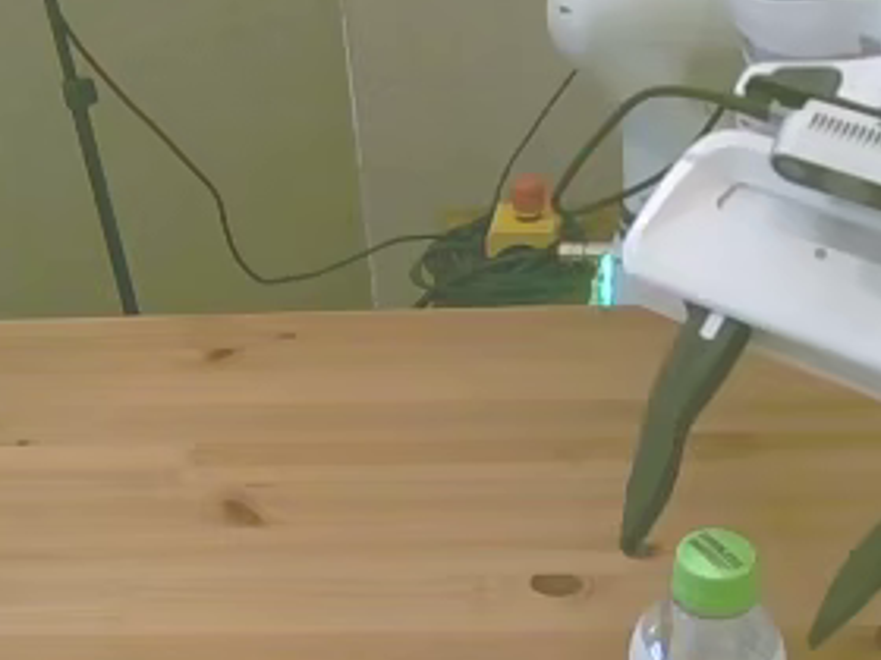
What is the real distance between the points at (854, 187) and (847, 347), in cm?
6.5
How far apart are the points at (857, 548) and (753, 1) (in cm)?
24.1
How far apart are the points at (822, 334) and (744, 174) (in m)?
0.08
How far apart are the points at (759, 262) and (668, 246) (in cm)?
3.8
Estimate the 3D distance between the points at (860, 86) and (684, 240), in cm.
8.9
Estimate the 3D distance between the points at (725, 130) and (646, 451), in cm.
13.8
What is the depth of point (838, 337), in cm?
45.7
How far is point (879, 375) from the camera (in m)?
0.48
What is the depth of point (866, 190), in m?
0.47
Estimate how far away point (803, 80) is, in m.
0.49
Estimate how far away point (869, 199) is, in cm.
47.1
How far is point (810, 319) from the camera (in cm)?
46.3
